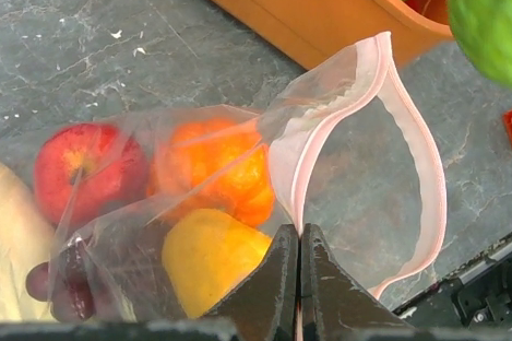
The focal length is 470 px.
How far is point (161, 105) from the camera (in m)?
0.434
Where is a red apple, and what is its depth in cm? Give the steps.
Position in the image: (85, 159)
Endpoints: (68, 127), (105, 211)
Size in the image = sqrt((105 - 68)^2 + (211 - 127)^2) = 92 px
Physical size ≈ 5.9 cm
Distance = focal length * physical size / size in the image = 470 * 5.9 / 92 = 30.1 cm
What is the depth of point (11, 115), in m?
0.372
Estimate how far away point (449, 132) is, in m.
0.616
